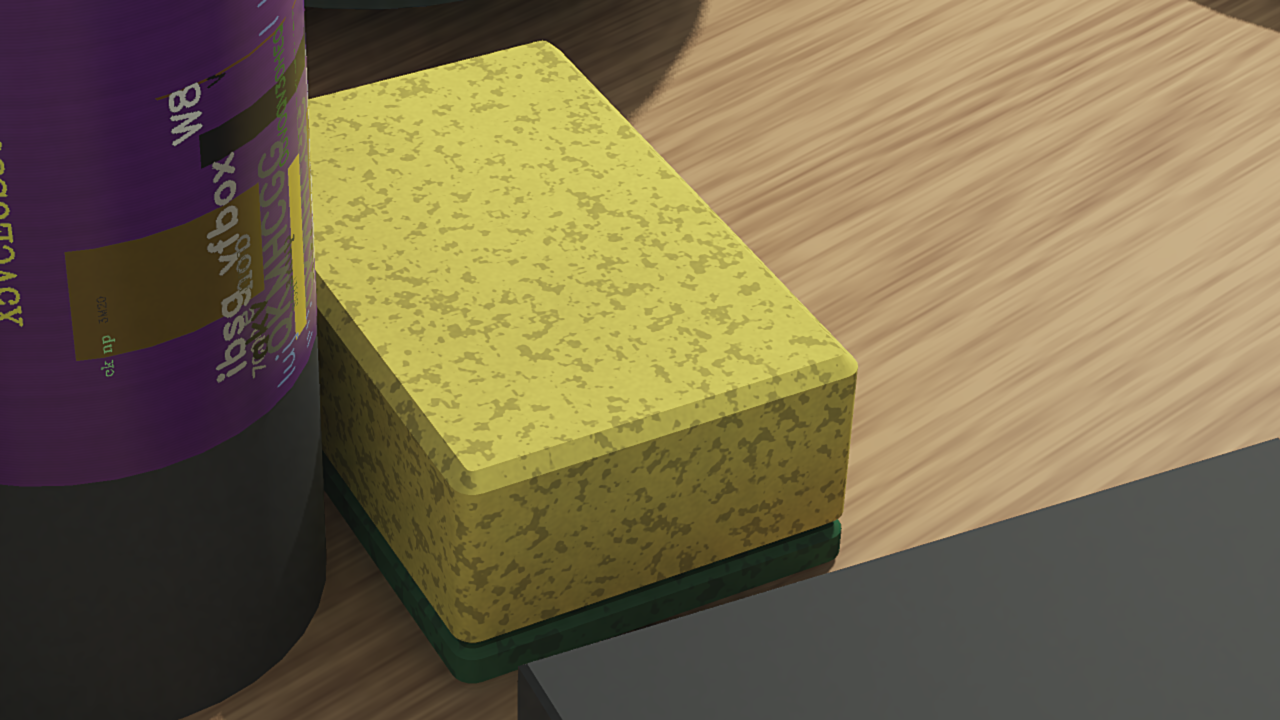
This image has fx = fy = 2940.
1. does the surface at (94, 529) sit closer to the lens than the surface at (1129, 65) does
Options: No | Yes
Yes
2. does the surface at (52, 221) sit closer to the lens than the sponge seen at (555, 367) does
Options: No | Yes
Yes
3. does the surface at (5, 375) sit closer to the lens than the surface at (942, 4) does
Options: No | Yes
Yes
4. I'd like the distance from the camera to the surface at (199, 571).
Options: 36.2 inches | 13.7 inches | 22.3 inches | 58.8 inches
13.7 inches
5. How far away does the surface at (647, 461) sit from the point where this was shot?
Options: 14.1 inches | 5.5 inches | 22.6 inches | 8.8 inches
14.1 inches
